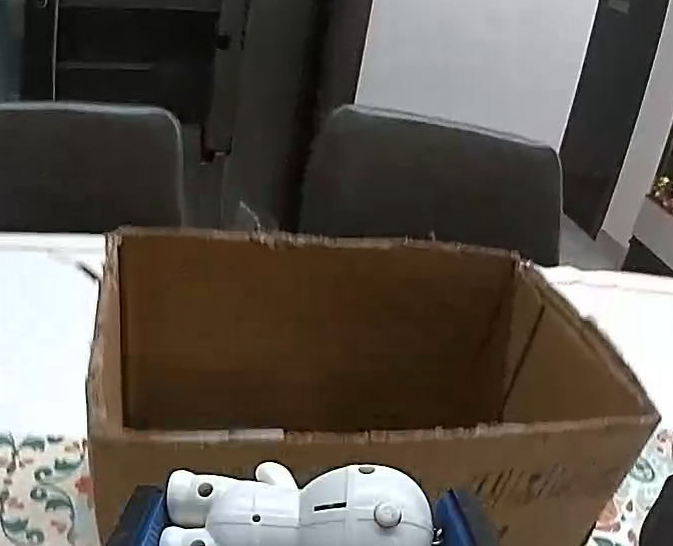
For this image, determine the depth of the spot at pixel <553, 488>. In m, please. 0.234 meters
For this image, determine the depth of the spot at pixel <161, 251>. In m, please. 0.298 meters
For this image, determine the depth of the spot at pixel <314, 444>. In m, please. 0.189 meters
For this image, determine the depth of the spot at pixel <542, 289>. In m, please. 0.334 meters
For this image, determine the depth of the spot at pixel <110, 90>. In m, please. 1.606 meters
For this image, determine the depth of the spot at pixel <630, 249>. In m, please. 2.767 meters
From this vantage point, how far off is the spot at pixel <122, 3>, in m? 1.493 meters
